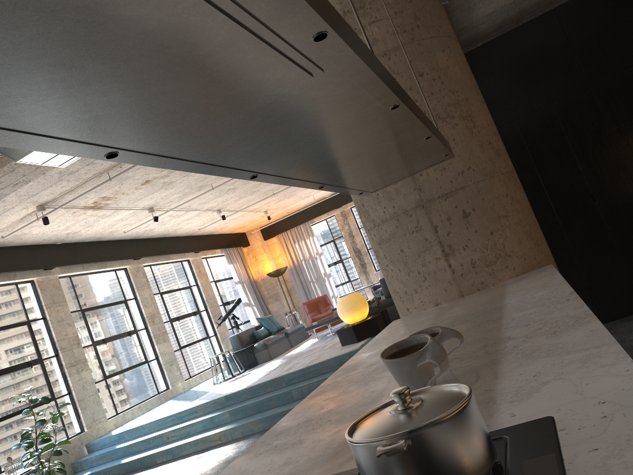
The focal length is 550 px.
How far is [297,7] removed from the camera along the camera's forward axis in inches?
32.8

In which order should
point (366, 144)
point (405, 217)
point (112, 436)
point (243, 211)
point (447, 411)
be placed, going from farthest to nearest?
point (243, 211) > point (112, 436) > point (405, 217) > point (366, 144) > point (447, 411)

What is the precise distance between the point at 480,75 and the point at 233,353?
647cm

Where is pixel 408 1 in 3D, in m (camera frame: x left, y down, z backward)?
(-0.58, -1.47, -3.42)

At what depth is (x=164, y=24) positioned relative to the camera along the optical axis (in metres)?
0.73

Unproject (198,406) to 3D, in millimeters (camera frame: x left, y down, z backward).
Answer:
(1656, 2365, -7669)

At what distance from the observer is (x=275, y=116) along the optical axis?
127 cm

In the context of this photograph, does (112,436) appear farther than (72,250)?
No

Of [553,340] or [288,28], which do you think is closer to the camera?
[288,28]

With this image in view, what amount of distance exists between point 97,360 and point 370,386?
8.68m

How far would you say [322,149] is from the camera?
174 centimetres

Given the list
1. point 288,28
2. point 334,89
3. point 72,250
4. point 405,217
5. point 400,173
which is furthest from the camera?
point 72,250

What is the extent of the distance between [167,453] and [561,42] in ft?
21.5

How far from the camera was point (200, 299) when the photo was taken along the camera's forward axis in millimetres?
12818

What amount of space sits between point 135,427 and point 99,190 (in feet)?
11.4

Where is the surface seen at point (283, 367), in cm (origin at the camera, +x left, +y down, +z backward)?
(49, 192, -808)

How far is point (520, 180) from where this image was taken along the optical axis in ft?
18.0

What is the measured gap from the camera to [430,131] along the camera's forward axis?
2093 millimetres

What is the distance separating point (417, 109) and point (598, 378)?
118cm

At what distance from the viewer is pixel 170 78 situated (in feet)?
2.89

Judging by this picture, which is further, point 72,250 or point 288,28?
point 72,250

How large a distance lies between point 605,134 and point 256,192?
7160 millimetres

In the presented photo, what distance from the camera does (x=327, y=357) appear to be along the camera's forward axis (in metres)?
7.16
